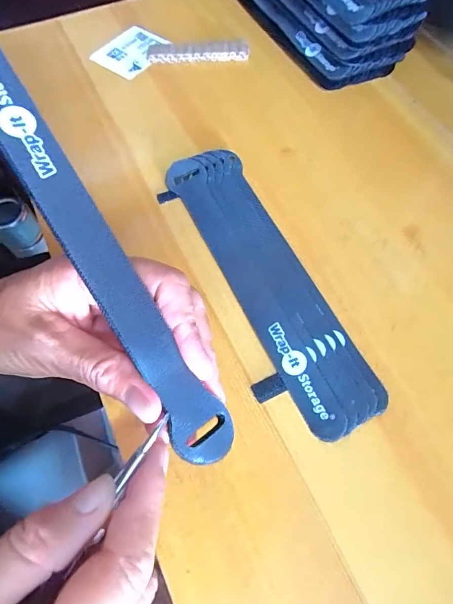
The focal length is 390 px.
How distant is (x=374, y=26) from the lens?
10.79 inches

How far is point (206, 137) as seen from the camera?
11.36 inches

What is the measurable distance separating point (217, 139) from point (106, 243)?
0.542ft

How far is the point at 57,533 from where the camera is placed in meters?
0.130

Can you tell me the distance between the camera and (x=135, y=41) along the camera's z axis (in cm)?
34.6

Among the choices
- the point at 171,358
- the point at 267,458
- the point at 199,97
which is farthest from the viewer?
the point at 199,97

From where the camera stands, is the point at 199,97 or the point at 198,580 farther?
the point at 199,97

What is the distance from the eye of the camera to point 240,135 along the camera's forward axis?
292 mm

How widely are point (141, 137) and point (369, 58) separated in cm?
18.5

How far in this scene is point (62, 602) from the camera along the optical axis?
11.5cm

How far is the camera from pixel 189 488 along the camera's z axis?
0.185 metres

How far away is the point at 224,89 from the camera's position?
1.059ft

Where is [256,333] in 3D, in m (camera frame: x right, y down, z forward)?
(0.017, 0.018, 0.219)

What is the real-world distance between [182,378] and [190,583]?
0.298ft

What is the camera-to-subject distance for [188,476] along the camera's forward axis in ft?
0.613

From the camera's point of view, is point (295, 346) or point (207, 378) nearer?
point (207, 378)

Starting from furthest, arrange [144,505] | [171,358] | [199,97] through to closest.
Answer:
1. [199,97]
2. [171,358]
3. [144,505]

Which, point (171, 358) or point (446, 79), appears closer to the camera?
point (171, 358)

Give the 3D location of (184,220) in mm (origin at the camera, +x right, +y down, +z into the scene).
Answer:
(-27, -54, 256)

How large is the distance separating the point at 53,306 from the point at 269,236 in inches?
5.22

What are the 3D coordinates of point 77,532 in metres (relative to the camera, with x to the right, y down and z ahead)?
(-0.051, 0.079, 0.133)

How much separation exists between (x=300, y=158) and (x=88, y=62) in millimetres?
205
